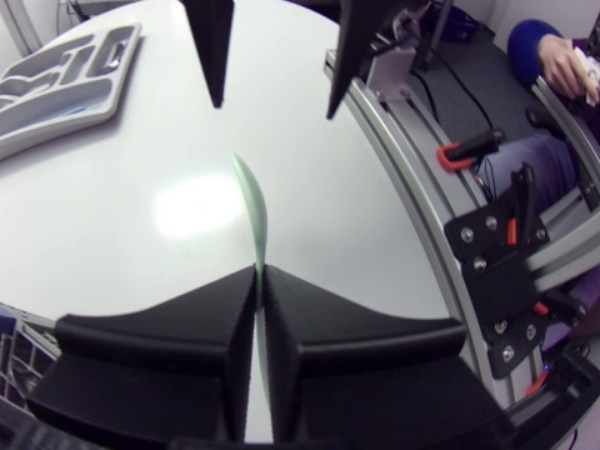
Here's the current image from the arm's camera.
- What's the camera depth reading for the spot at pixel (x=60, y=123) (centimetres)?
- 25.1 cm
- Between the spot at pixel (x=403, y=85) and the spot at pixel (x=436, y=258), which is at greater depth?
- The spot at pixel (x=403, y=85)
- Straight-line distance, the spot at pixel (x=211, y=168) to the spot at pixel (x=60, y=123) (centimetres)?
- 22.7 cm
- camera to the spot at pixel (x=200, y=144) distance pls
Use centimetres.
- 29.4 cm
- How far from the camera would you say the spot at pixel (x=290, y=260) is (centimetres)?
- 25.1 cm
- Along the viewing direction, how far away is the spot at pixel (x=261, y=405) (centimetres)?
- 19.6 cm
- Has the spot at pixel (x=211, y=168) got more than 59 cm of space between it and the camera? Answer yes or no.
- No
